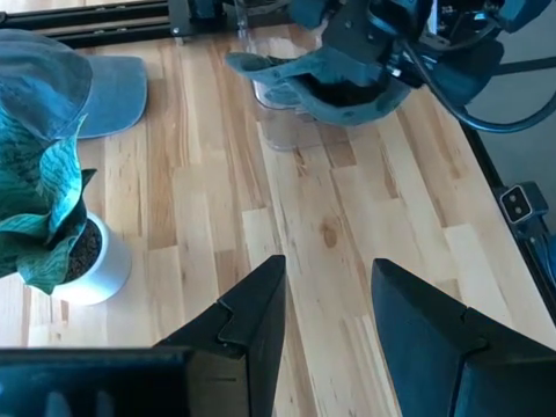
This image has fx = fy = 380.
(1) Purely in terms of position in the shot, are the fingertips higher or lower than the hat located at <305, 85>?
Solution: lower
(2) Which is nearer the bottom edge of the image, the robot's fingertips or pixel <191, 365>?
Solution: pixel <191, 365>
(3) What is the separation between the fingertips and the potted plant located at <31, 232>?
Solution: 13.1 in
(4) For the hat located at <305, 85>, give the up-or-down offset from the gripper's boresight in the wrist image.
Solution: 1.8 in up
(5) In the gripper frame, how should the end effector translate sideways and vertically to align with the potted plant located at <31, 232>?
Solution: 9.9 in left, 2.9 in down
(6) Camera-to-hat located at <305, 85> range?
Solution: 15.5 in
